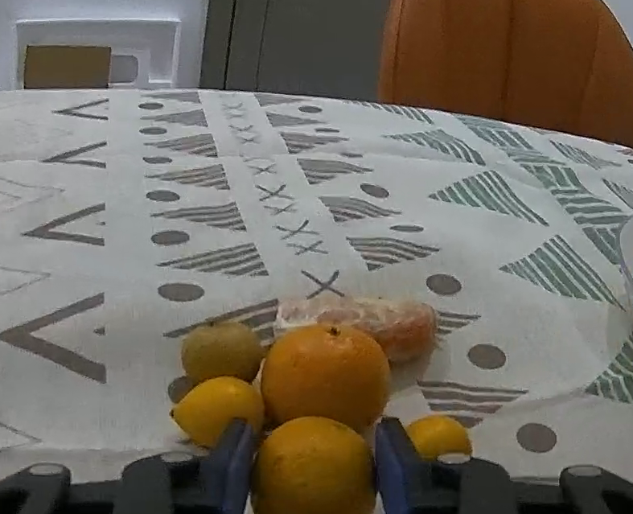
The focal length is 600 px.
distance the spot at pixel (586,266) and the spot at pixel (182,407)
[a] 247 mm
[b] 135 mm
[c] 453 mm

[a] 247 mm

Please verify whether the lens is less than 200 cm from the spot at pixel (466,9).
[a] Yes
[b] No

[a] Yes

